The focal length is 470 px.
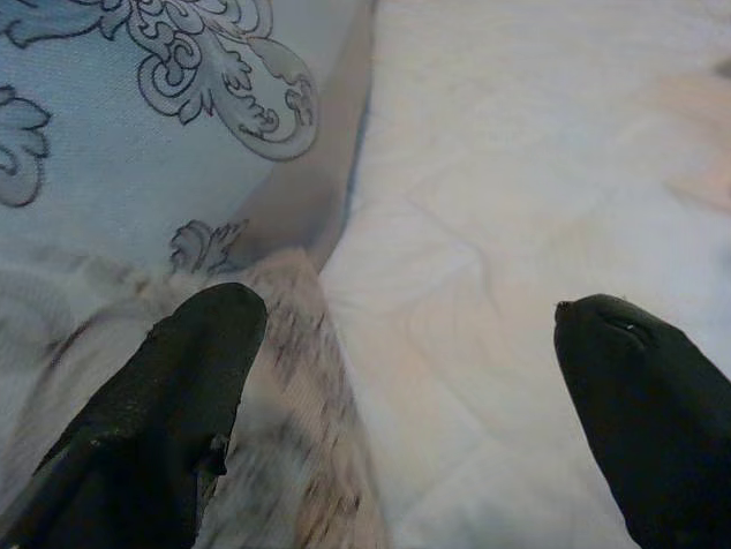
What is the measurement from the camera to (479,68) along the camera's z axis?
51.8 centimetres

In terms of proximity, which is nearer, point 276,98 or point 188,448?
point 188,448

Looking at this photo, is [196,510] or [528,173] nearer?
[196,510]

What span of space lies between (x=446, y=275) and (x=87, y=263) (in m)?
0.226

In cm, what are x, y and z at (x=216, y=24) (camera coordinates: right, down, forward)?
(-8.3, -13.9, 26.0)

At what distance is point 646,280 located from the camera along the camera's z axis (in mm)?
296

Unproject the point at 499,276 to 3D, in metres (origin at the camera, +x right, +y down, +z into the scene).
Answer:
(0.093, 0.001, 0.324)

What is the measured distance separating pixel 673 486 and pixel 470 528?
0.209 metres

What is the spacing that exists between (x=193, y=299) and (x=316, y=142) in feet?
0.859

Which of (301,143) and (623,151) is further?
(623,151)

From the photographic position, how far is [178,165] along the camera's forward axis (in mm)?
222

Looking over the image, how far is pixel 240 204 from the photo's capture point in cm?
25.6

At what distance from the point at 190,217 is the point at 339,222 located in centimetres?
16.8

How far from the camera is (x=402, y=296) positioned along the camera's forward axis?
0.333 metres

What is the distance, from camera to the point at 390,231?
0.379 metres

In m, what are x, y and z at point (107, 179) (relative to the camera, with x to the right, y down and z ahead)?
(-0.106, -0.039, 0.193)

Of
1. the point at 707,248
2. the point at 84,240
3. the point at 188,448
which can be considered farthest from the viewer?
the point at 707,248

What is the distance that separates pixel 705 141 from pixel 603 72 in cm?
13.9

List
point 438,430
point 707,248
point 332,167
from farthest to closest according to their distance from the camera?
point 332,167 → point 707,248 → point 438,430

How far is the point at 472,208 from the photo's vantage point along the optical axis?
374 mm

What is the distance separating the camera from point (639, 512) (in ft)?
0.232

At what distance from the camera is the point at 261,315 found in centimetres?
10.4
